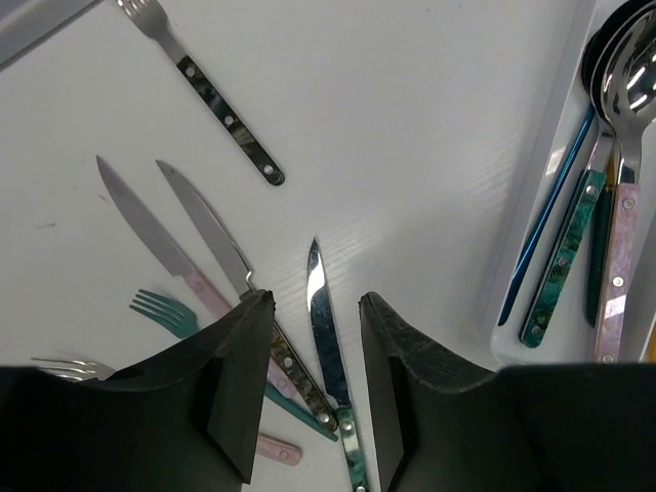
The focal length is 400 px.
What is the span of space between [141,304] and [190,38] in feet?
0.665

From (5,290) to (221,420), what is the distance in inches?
13.64

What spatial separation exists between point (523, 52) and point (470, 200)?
0.101m

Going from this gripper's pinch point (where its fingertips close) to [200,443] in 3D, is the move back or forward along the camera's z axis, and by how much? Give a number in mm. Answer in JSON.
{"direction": "back", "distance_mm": 79}

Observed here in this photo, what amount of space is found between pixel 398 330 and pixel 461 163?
7.76 inches

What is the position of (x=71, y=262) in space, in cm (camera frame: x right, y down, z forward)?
(-20.7, 0.9, 31.7)

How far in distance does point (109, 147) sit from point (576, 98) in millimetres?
332

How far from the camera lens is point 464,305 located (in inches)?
10.55

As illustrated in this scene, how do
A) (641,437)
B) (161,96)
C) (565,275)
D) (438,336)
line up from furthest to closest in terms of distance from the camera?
(161,96) → (438,336) → (565,275) → (641,437)

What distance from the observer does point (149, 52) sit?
30.2cm

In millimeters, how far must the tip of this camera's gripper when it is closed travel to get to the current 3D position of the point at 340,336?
141

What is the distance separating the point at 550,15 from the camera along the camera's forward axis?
0.255 meters

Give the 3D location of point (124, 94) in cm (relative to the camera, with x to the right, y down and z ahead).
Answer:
(-15.9, -12.1, 30.5)

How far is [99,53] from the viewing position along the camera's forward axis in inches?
12.14

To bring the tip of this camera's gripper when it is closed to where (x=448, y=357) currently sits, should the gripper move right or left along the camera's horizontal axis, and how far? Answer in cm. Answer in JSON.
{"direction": "right", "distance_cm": 3.0}

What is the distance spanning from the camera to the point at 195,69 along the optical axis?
0.286 metres

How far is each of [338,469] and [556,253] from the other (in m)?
0.208

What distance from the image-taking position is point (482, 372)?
0.242 feet

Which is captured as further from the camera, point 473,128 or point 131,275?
point 131,275

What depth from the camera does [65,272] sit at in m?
0.318

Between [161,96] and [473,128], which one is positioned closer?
[473,128]

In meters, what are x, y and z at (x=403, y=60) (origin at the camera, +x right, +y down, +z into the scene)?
(0.049, -0.130, 0.271)

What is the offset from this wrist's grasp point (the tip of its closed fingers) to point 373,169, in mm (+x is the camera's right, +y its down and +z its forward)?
(35, -73, 127)

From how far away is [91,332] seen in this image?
12.40 inches

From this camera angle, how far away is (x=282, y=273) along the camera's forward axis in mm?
288

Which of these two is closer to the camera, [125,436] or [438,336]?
[125,436]

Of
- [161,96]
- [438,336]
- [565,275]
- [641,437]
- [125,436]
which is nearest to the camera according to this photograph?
[641,437]
